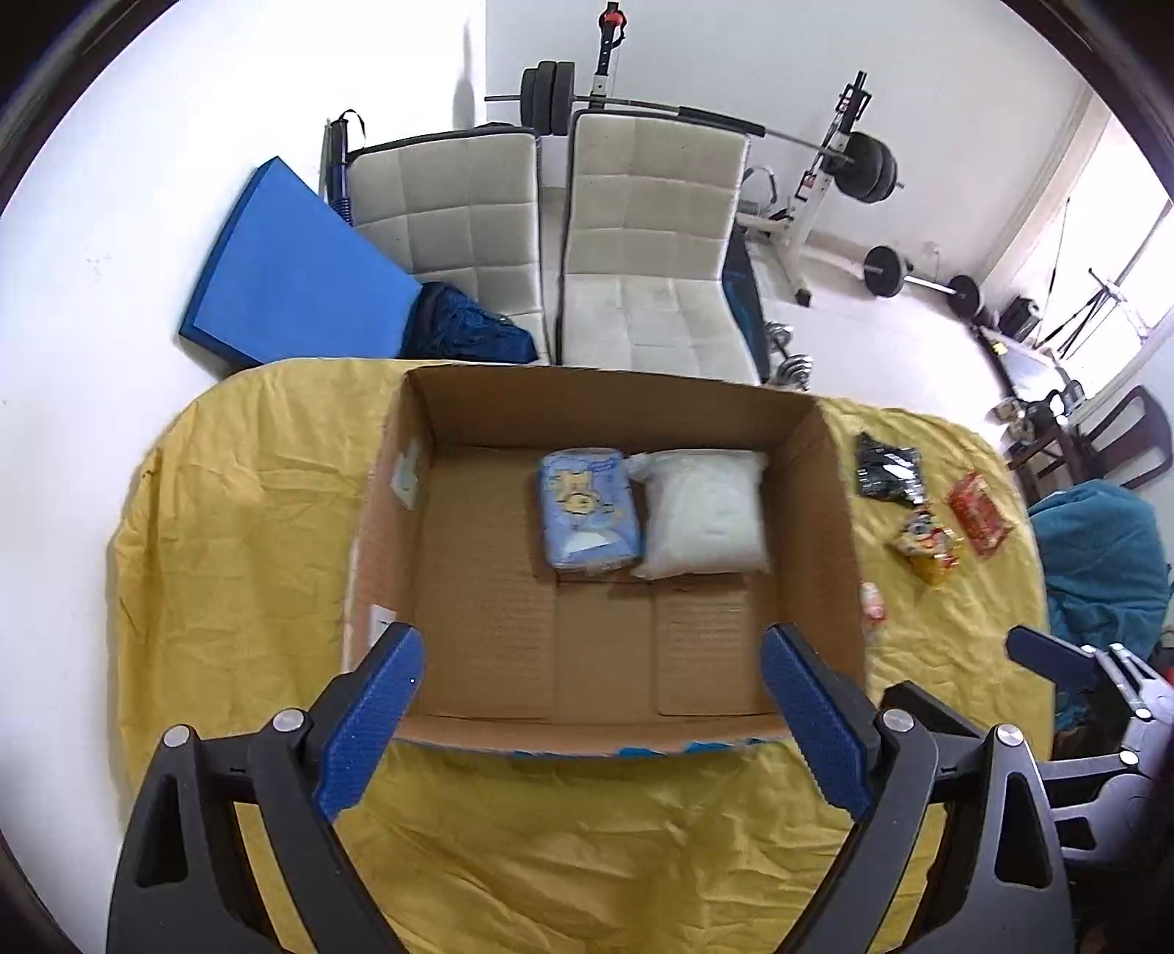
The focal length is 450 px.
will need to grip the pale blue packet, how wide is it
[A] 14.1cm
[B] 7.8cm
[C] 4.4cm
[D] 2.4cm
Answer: B
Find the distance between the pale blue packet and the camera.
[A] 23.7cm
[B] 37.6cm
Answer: B
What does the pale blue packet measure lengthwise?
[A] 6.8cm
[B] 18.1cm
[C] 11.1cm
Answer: C
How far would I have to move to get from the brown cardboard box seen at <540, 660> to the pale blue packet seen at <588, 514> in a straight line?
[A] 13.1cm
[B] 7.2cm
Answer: A
